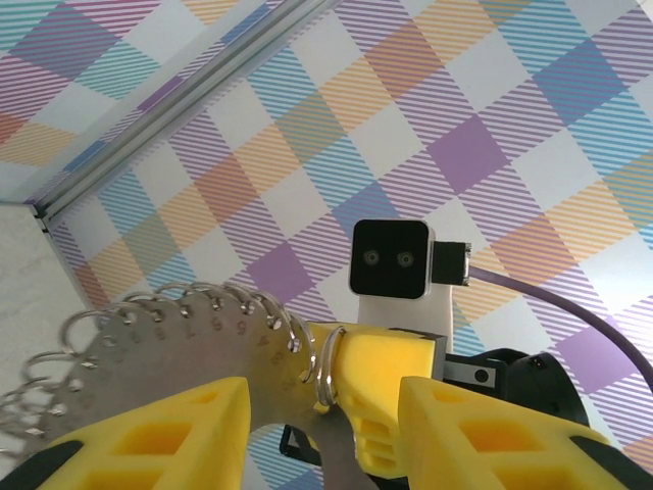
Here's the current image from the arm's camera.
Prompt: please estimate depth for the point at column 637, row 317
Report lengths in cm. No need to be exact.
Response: Approx. 56 centimetres

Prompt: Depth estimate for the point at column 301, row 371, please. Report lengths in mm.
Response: Approx. 127 millimetres

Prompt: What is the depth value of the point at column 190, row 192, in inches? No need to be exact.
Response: Approx. 27 inches

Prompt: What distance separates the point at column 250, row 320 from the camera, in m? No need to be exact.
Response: Approx. 0.13 metres

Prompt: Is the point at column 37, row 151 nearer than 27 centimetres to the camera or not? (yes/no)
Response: No

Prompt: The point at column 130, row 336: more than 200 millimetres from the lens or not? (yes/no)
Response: No

